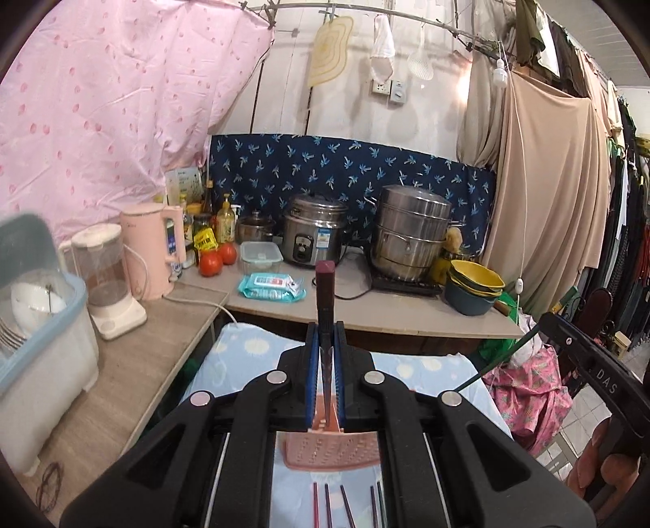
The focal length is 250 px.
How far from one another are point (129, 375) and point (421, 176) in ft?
4.191

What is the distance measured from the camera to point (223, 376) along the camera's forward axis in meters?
0.448

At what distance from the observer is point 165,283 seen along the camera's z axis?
591 mm

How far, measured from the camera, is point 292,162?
1.087 m

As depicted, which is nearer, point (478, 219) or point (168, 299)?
point (168, 299)

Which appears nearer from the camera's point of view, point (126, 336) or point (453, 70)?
point (126, 336)

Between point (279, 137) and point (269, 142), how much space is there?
0.052 meters

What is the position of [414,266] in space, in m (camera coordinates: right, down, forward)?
(0.316, 0.011, 0.856)

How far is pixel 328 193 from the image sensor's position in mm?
1137

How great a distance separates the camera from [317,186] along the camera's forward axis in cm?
112.7

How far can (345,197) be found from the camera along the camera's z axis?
3.734ft

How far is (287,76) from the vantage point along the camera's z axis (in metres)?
1.010

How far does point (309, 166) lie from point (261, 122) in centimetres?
37.8

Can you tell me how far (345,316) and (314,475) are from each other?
467mm

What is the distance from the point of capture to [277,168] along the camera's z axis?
1105 millimetres

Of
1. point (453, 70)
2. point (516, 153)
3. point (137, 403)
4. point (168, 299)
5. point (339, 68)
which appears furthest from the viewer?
point (453, 70)

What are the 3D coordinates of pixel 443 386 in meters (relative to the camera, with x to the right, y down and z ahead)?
(0.291, 0.303, 0.514)

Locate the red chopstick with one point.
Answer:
(325,300)
